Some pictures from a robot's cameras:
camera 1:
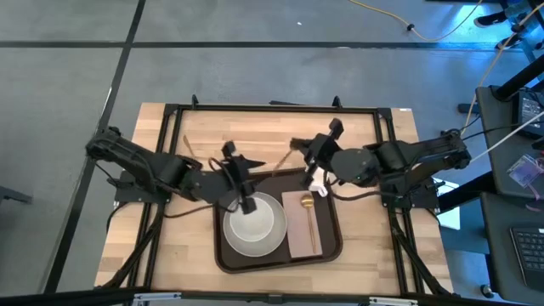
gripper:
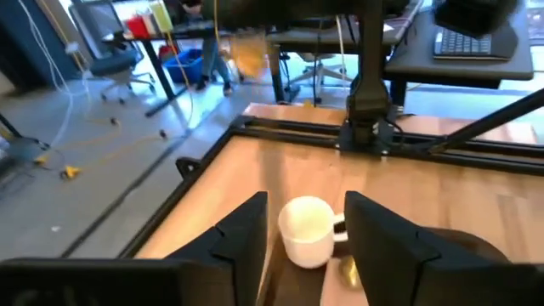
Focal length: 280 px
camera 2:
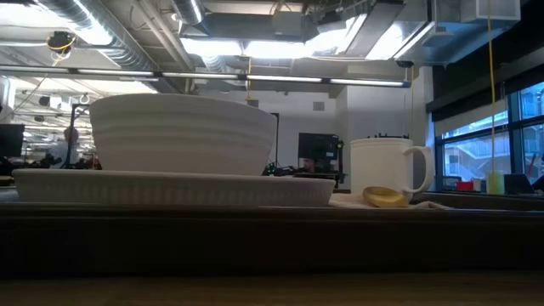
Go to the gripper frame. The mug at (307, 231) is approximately 3.2 in in width.
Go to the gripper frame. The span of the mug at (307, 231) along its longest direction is 4.6 in.
